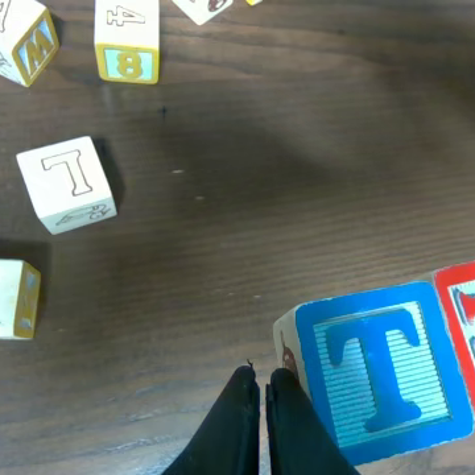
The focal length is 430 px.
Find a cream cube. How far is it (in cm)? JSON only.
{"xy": [70, 193], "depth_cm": 17.5}
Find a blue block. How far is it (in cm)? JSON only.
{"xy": [384, 376], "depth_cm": 8.0}
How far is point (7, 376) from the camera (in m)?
0.18
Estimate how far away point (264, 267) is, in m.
0.22
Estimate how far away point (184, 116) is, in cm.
22.8
